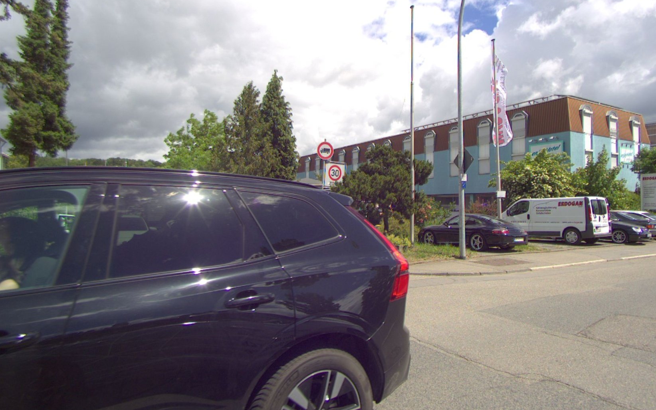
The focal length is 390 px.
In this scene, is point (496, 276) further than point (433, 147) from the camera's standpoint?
No

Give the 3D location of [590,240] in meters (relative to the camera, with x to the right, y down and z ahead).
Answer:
(11.52, 1.50, 17.48)

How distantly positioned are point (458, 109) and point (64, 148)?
57.7 ft

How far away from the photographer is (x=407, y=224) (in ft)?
8.95

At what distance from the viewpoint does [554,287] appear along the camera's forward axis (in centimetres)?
779

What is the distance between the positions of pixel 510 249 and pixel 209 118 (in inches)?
1365

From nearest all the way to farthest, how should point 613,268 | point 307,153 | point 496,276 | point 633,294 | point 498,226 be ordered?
point 633,294, point 496,276, point 613,268, point 498,226, point 307,153

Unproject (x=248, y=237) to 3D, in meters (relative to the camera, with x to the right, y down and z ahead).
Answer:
(-0.62, 0.25, 3.06)

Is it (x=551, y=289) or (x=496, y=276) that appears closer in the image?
(x=551, y=289)

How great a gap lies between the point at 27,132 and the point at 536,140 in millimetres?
37087

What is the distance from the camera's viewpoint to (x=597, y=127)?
3657 cm

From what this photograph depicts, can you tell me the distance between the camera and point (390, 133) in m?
53.2

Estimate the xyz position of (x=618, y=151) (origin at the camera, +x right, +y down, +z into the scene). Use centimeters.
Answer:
(2816, -501, 3850)

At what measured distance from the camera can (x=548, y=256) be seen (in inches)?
491

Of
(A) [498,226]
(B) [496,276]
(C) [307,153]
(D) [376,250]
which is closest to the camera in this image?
(D) [376,250]

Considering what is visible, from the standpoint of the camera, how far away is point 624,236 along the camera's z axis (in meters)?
17.4

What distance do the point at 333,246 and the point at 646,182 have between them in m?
27.9

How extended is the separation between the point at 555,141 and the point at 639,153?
8.27 meters

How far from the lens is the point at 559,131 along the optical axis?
112 ft

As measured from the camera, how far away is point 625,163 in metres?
39.5

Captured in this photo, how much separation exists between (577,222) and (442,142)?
98.3 feet

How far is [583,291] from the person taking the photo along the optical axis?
23.7 ft

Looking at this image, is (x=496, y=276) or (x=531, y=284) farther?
(x=496, y=276)
